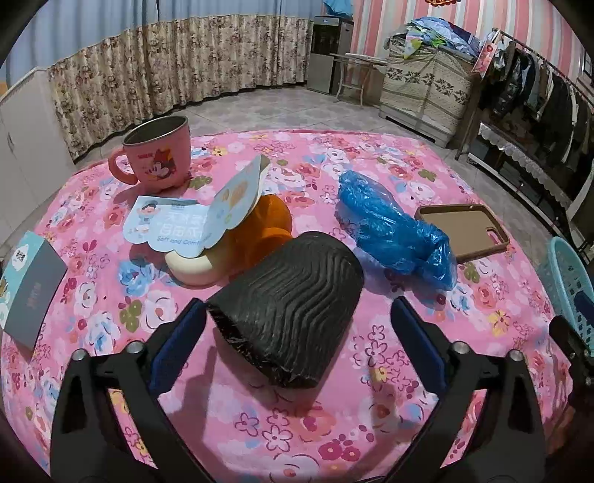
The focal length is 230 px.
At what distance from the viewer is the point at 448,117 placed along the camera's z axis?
142.1 cm

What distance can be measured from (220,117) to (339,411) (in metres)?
1.937

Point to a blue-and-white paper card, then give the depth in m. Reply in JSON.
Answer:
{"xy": [196, 219], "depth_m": 0.175}

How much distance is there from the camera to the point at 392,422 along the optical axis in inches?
3.84

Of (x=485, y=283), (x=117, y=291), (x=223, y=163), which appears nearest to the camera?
(x=117, y=291)

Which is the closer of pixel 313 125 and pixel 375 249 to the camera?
pixel 375 249

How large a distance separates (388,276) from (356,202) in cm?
6.9

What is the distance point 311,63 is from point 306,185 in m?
2.774

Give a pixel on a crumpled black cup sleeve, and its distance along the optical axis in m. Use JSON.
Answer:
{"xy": [286, 312], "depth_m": 0.092}

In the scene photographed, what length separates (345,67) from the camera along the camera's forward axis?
2.010 meters

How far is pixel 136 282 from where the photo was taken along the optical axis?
15.1cm

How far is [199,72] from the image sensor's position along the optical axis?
1628 mm

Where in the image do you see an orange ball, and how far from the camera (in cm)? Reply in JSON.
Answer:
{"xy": [270, 219], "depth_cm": 16.0}

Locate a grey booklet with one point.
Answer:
(31, 290)

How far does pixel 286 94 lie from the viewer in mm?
2136

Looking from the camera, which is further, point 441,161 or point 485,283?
point 441,161

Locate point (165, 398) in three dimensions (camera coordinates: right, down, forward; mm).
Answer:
(-83, 101, 99)

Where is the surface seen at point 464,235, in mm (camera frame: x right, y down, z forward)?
(192, -1, 213)

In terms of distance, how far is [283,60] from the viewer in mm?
2084

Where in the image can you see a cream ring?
(193, 266)

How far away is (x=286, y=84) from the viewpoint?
97.55 inches

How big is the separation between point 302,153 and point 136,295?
25.3 centimetres

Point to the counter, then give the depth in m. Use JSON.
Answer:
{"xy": [297, 427], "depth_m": 0.098}
